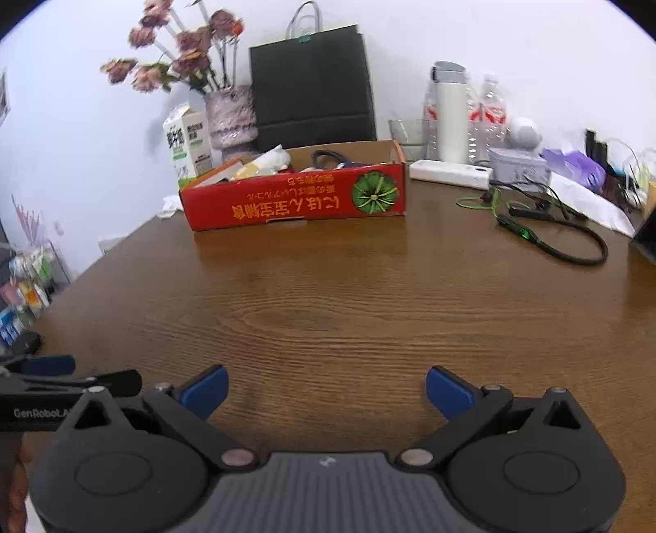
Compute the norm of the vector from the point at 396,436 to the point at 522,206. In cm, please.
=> Approx. 40.6 cm.
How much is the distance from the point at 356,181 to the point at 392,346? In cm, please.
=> Approx. 23.3 cm.
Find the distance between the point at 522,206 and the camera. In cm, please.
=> Approx. 38.3 cm.
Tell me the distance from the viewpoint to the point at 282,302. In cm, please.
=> Approx. 26.4 cm.
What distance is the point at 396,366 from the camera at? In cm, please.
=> Approx. 19.2 cm.
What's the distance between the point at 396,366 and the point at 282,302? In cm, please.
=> Approx. 11.8 cm.
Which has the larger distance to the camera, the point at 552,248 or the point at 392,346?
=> The point at 552,248.
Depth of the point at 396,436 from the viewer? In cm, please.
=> Approx. 15.2 cm.
